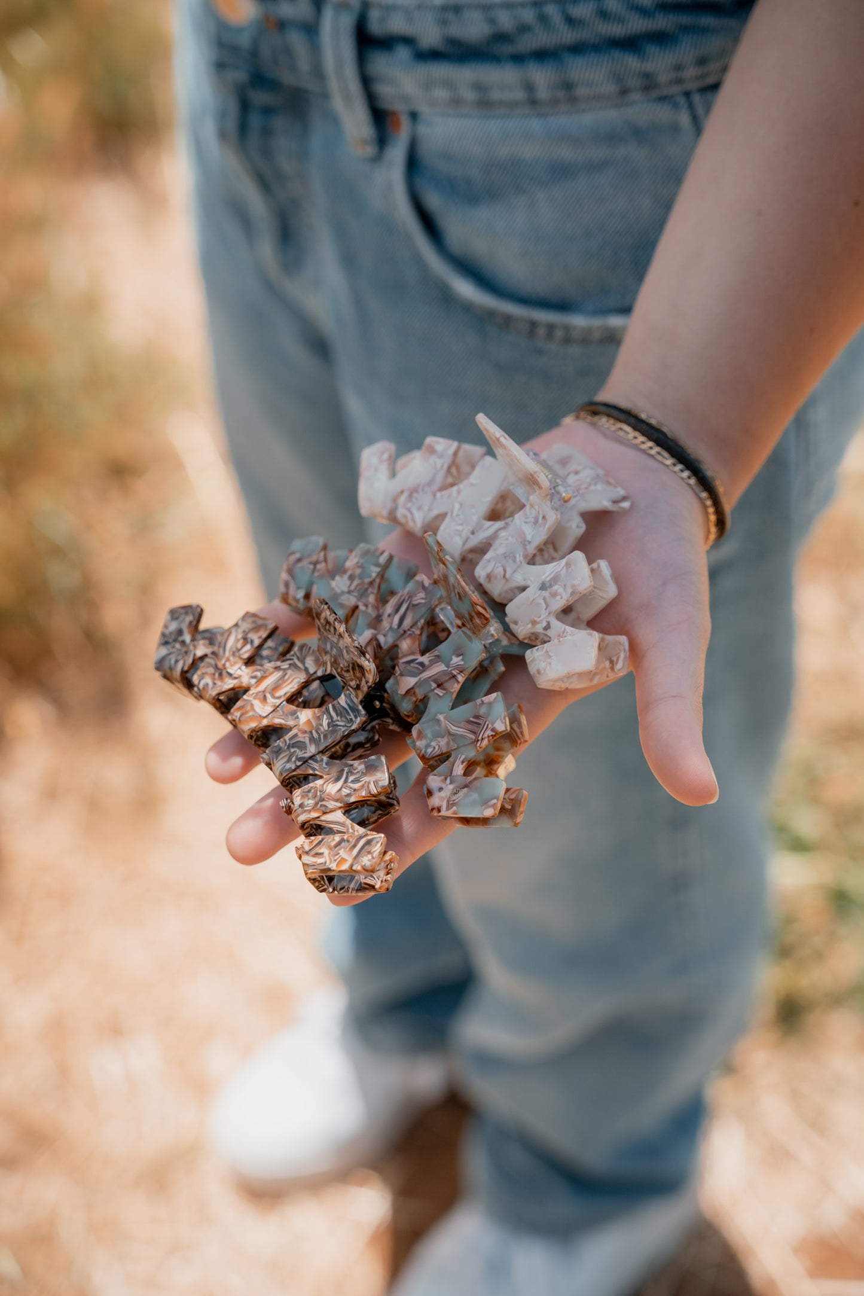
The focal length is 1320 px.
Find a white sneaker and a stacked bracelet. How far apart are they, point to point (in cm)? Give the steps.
White sneaker: at (317, 1102), depth: about 86.1 cm
Stacked bracelet: at (663, 455), depth: about 46.3 cm
Gap in the image plane: about 39.6 cm
Depth gap = 86.1 - 46.3 = 39.8 cm
Distance = sqrt(gap in the image plane^2 + depth gap^2) = sqrt(39.6^2 + 39.8^2) = 56.1 cm
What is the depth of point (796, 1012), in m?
0.906
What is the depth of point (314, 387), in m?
0.626
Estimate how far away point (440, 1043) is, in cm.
89.3
